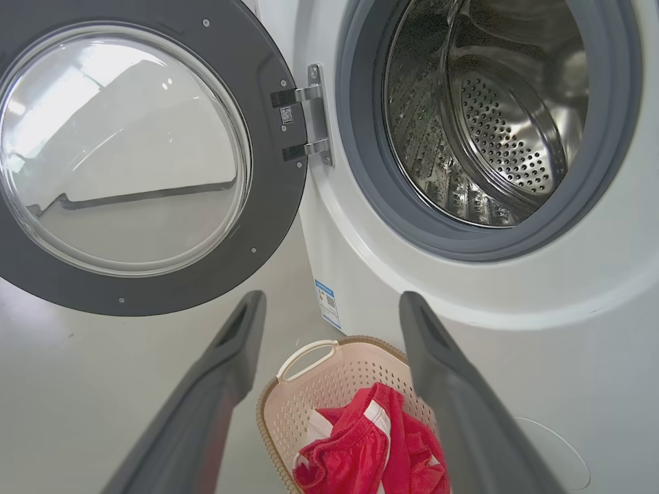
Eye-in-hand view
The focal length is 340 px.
what's the gap in depth from the clothes at <364, 453> to the surface at <124, 398>
Tell me briefly.
By about 30.3 cm.

what's the gap in depth from the surface at <89, 106> to the surface at <312, 109>
Tell me briefly.
By about 12.6 cm.

what's the gap in depth from the surface at <557, 368> to the surface at <134, 370>
Tell me briefly.
By about 41.5 cm.

How far into the scene is the surface at <248, 420>, counting from the camera? Tell me briefly.
Looks like 59.3 cm.

Could you tell me how far apart the clothes at <364, 453> and the surface at <89, 106> really are? Tell me briefly.
Looks like 51.3 cm.

What's the distance from my viewpoint to the surface at <471, 276>? Answer in a sentence.
I'd say 41.5 cm.

